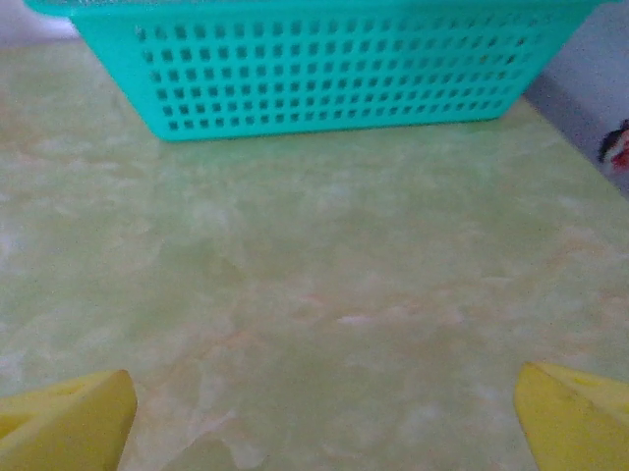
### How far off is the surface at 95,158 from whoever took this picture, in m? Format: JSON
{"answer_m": 0.270}

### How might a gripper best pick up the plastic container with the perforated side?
Grasp it by its upper rim.

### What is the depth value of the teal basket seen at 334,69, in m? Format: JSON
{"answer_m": 0.241}

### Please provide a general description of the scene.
The photo shows a surface with a mottled, marble-like pattern in green and pale brown tones. A plastic basket with rows of small holes stands at the far side, and the tips of the gripper extend into view from the lower corners. The middle of the surface is empty.

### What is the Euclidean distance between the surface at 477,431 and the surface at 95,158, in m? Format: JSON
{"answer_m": 0.286}

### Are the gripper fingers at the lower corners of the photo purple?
No, they are yellow.

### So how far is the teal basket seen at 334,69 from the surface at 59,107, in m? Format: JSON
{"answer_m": 0.234}

